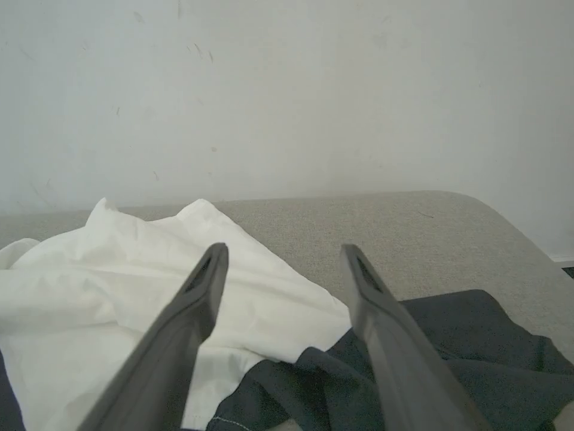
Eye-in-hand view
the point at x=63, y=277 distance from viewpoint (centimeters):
26.7
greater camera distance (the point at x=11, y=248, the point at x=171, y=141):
point at x=171, y=141
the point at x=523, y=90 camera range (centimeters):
49.1
